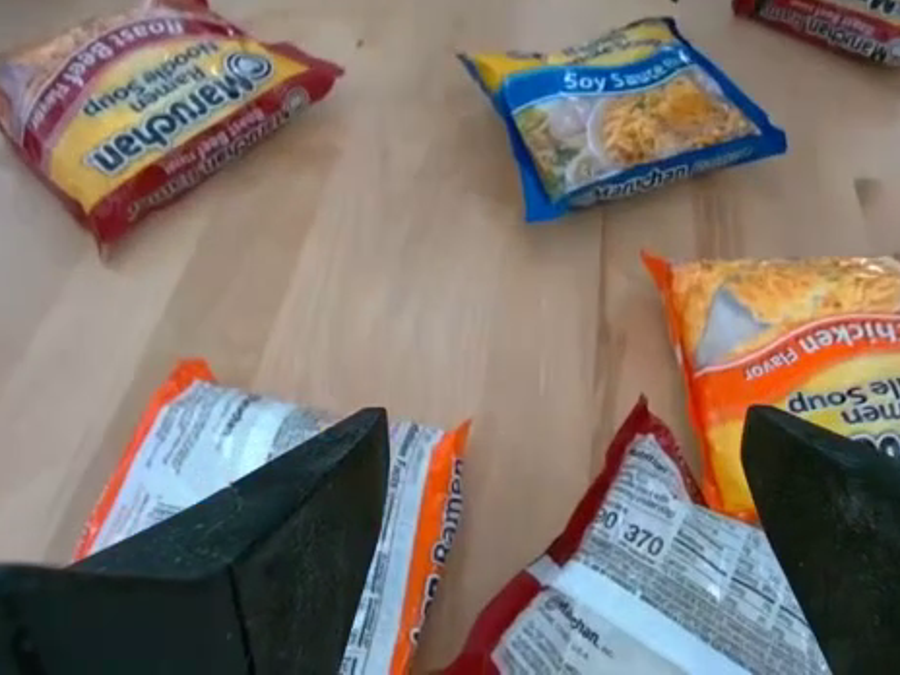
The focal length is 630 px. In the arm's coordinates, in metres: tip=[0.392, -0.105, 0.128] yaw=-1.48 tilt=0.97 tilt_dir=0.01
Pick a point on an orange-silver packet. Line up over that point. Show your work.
Orange-silver packet: pixel (836, 338)
Going straight down, the gripper lands at: (506, 589)
Error right in the picture ≈ 0.128 m
Error up in the picture ≈ 0.092 m
Picture right, in the arm's axes = (cos(yaw), sin(yaw)) = (cos(-1.48), sin(-1.48)) = (0.091, -0.996)
Picture up, in the arm's axes = (-sin(yaw), cos(yaw)) = (0.996, 0.091)
Move = error right × picture right + error up × picture up = 0.128 × (0.091, -0.996) + 0.092 × (0.996, 0.091) = (0.103, -0.119) m
New position = tip + move = (0.392, -0.105) + (0.103, -0.119) = (0.495, -0.224) m
Length of the move = √(0.103² + (-0.119)²) = 0.157 m
Already lined up (within 0.02 m)? 0.157 ≥ 0.02, so no
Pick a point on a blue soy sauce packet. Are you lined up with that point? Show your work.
Blue soy sauce packet: pixel (629, 115)
Going straight down, the gripper lands at: (506, 589)
Error right in the picture ≈ 0.054 m
Error up in the picture ≈ 0.209 m
Picture right, in the arm's axes = (cos(yaw), sin(yaw)) = (cos(-1.48), sin(-1.48)) = (0.091, -0.996)
Picture up, in the arm's axes = (-sin(yaw), cos(yaw)) = (0.996, 0.091)
Move = error right × picture right + error up × picture up = 0.054 × (0.091, -0.996) + 0.209 × (0.996, 0.091) = (0.213, -0.035) m
New position = tip + move = (0.392, -0.105) + (0.213, -0.035) = (0.605, -0.140) m
Length of the move = √(0.213² + (-0.035)²) = 0.216 m
Lined up (within 0.02 m)? 0.216 ≥ 0.02, so no
